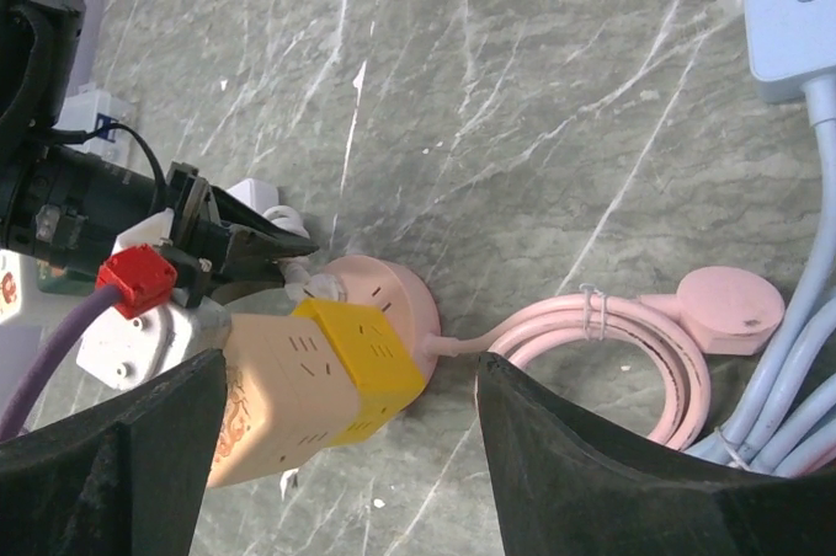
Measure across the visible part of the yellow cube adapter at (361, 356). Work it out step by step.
Actual size ≈ 7.1 cm
Endpoints: (347, 303), (380, 427)
Size in pixels = √((380 − 347)² + (427 − 303)²) = 128 px
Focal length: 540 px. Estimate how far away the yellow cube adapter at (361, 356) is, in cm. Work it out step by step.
Distance = focal length × actual size ÷ size in pixels = 540 × 7.1 ÷ 128 = 30.0 cm
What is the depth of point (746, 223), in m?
0.233
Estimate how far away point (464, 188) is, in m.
0.326
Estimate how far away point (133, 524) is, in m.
0.093
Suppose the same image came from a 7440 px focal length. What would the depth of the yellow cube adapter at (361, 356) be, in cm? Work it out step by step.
Distance = focal length × actual size ÷ size in pixels = 7440 × 7.1 ÷ 128 = 412.7 cm
